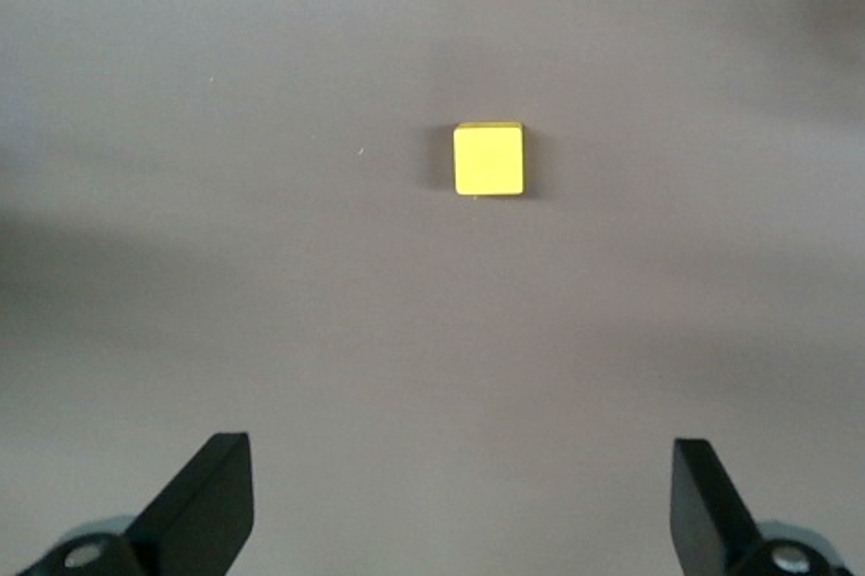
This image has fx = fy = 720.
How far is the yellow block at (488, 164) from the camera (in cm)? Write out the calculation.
Real size ≈ 5.3 cm
Endpoints: (488, 123), (488, 195)
Size in pixels = 195 − 123 = 72 px
Depth = focal length × real size / size in pixels = 720 × 5.3 / 72 = 53.0 cm
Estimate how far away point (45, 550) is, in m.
0.651
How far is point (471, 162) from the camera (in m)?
0.524
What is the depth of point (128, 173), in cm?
58.1
